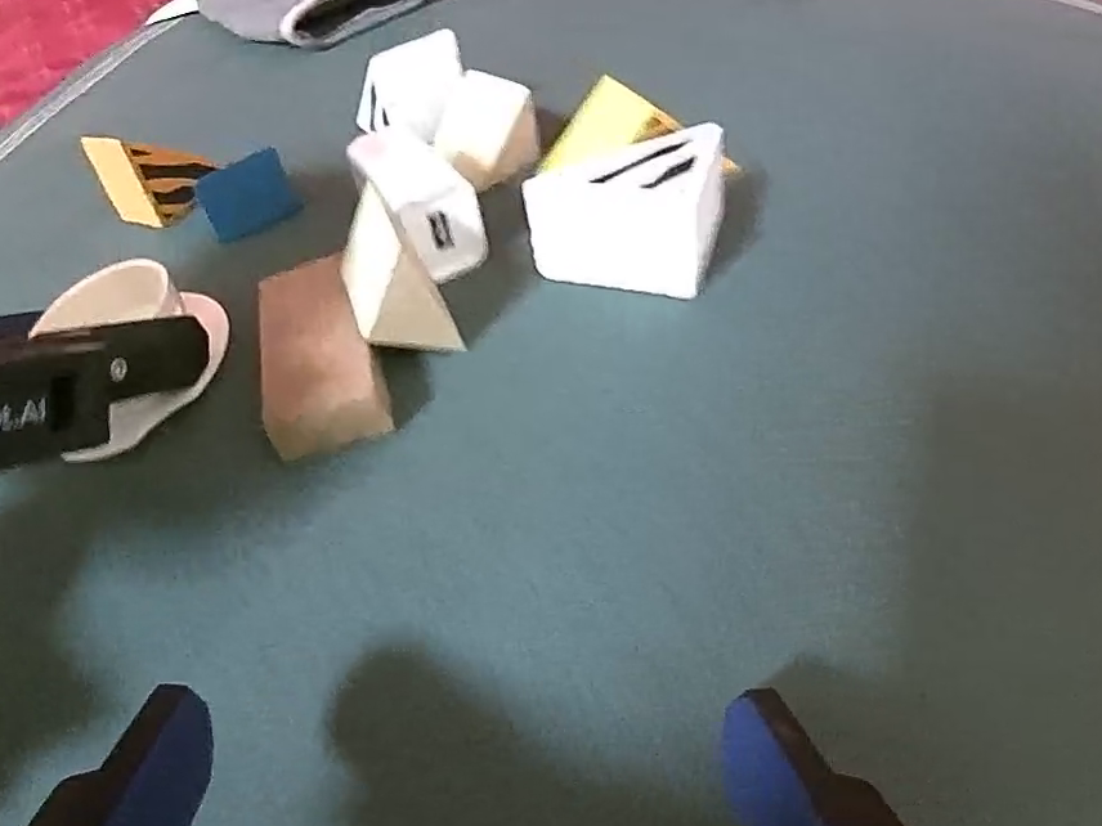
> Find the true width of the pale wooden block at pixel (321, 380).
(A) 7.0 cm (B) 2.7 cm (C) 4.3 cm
(B)
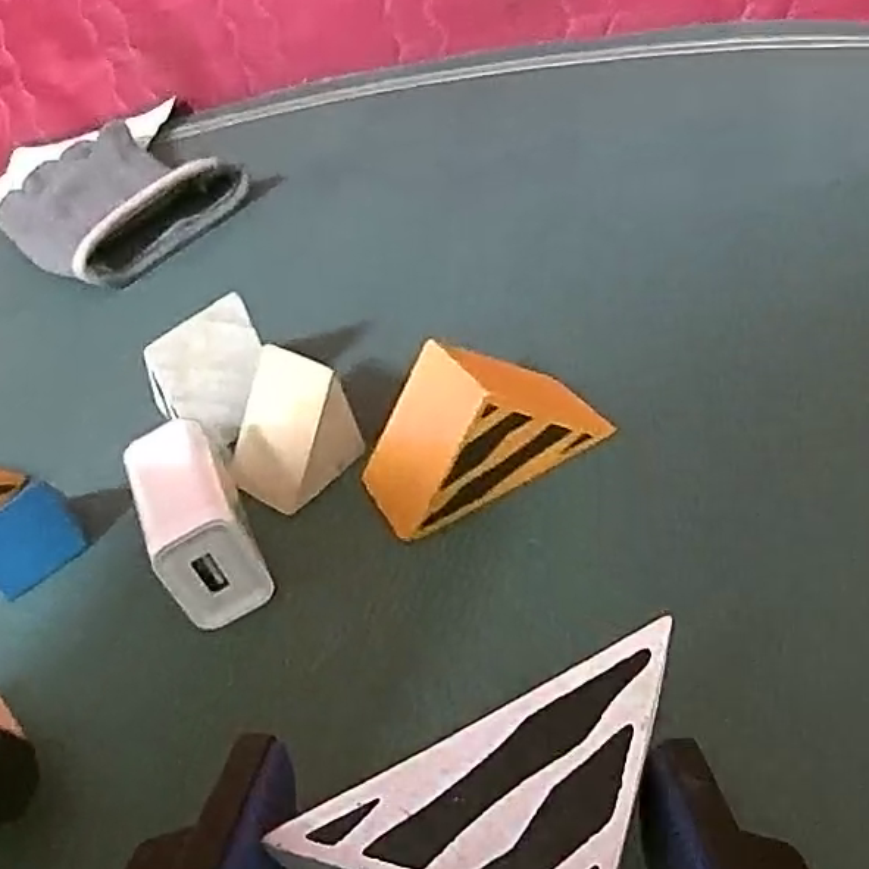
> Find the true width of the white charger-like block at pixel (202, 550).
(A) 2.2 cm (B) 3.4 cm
(A)
